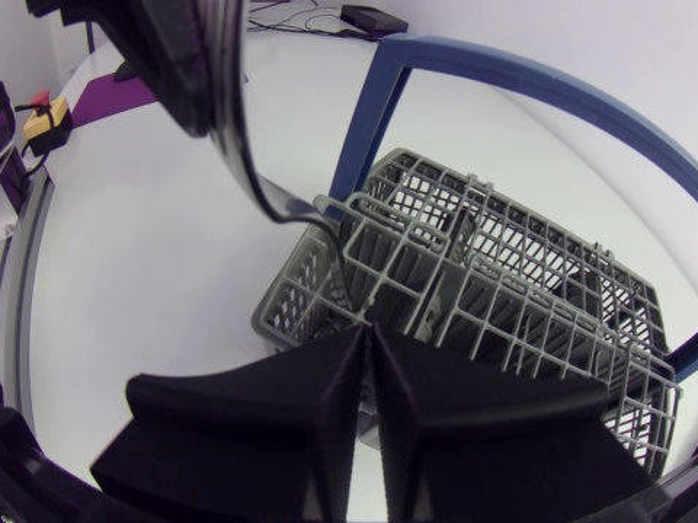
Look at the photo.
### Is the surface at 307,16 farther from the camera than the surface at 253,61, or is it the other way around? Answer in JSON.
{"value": "surface at 307,16"}

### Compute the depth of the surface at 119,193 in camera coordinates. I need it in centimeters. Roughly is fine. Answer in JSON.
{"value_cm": 31}

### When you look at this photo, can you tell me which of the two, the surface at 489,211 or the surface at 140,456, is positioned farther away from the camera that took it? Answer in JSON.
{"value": "surface at 489,211"}

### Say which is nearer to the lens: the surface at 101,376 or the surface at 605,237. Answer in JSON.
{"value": "surface at 101,376"}

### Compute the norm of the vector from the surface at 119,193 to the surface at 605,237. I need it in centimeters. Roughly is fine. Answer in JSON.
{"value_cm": 65}

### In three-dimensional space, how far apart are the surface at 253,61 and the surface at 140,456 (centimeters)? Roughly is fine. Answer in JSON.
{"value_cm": 71}

